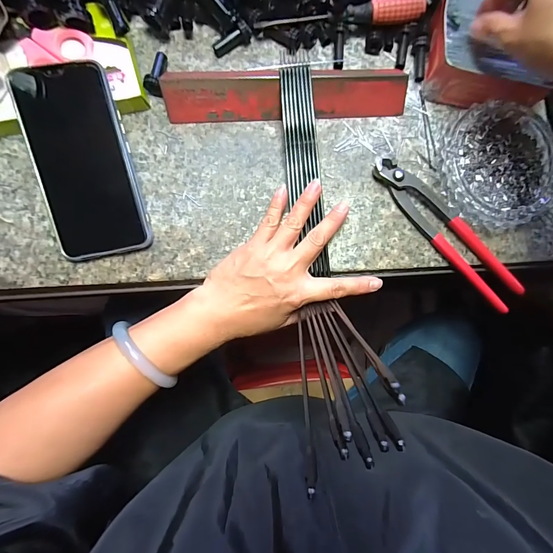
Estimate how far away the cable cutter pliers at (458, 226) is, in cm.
32.8
